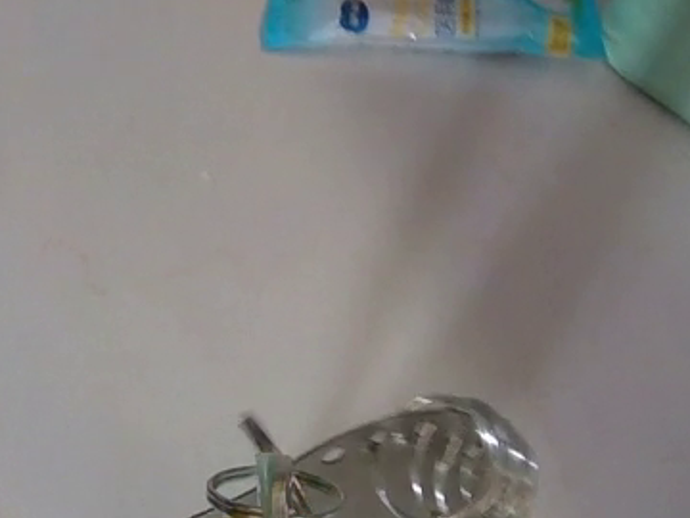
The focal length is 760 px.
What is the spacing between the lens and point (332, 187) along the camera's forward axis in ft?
1.153

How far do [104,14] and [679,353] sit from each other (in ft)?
1.055

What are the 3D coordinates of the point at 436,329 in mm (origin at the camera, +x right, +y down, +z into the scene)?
(37, 30, 321)

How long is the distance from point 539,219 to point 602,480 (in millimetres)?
121

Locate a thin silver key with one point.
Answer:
(271, 507)

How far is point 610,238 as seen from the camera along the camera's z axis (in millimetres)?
359

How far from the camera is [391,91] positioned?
1.276 feet

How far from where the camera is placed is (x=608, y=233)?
1.184 feet

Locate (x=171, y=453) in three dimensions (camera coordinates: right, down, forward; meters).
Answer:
(-0.065, 0.073, 0.276)

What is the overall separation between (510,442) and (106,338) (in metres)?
0.165

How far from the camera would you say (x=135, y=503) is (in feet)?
0.865

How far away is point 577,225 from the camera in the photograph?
0.360 metres

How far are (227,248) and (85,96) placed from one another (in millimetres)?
111

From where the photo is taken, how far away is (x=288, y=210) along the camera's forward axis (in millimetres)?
341

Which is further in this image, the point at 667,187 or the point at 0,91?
the point at 667,187

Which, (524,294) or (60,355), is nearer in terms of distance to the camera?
(60,355)

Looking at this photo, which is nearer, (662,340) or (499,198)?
(662,340)

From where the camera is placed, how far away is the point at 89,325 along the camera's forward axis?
297mm
